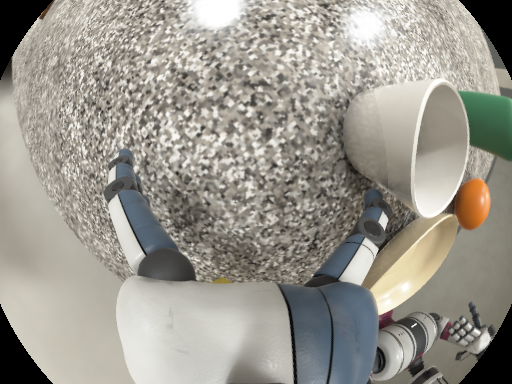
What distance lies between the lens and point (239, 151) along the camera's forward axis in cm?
15.7

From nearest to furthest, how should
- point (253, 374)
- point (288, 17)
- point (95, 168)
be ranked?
point (253, 374) → point (288, 17) → point (95, 168)

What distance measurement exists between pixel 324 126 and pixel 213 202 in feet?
0.46

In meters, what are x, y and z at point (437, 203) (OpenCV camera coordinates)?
(0.161, 0.010, 0.086)

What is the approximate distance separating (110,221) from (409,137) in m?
0.35

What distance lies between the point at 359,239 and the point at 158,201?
0.654 ft

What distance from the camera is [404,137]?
6.7cm

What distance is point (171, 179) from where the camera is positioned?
16.7 centimetres

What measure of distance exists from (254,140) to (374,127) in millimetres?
105

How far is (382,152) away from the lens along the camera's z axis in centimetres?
9.2

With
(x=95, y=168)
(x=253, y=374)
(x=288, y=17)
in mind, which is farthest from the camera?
(x=95, y=168)

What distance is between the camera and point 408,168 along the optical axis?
6.9 cm

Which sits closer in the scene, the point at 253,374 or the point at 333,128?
the point at 253,374

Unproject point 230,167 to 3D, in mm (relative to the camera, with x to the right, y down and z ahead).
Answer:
(-25, -24, 163)

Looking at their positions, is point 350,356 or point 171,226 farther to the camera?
point 171,226

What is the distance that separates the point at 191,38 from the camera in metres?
0.11

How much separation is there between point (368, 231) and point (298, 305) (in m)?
0.07

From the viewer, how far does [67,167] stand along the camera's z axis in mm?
150

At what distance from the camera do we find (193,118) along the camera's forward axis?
0.467 feet

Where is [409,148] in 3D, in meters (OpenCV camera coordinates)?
(0.087, -0.025, 0.065)

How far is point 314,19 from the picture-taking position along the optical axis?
0.10 meters

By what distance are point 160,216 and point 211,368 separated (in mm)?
202

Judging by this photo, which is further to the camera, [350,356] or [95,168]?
[95,168]
